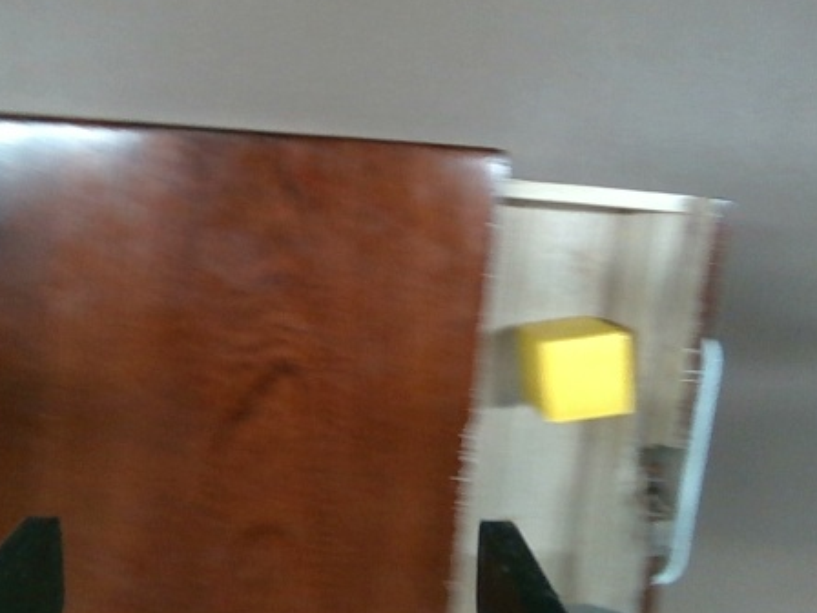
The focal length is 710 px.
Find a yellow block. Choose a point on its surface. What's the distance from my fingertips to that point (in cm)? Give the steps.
Where the fingertips would meet: pixel (269, 557), depth ≈ 16.4 cm
Yellow block: pixel (577, 369), depth ≈ 40.2 cm
Forward = object depth − fingertip depth = 40.2 − 16.4 = 23.8 cm
Right of the fingertips ≈ 16.0 cm
Down from the fingertips ≈ -1.7 cm
Distance = √(forward² + right² + down²) = √(23.8² + 16.0² + (-1.7)²) = 28.7 cm
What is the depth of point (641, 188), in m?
0.559
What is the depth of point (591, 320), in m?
0.442
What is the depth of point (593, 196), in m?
0.396
